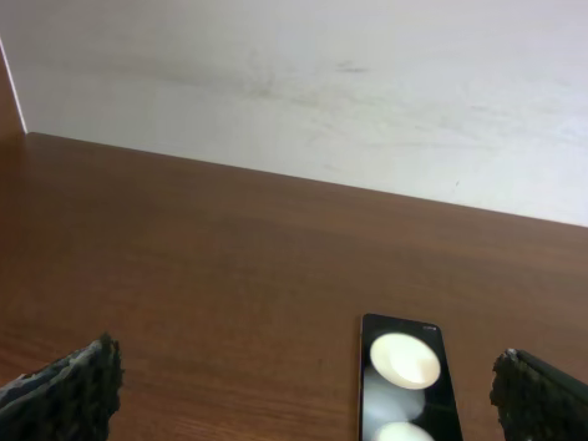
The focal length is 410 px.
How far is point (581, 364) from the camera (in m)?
0.351
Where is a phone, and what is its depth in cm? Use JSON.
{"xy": [407, 404], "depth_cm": 28.7}
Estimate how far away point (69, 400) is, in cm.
7.7
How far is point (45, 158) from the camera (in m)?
0.582
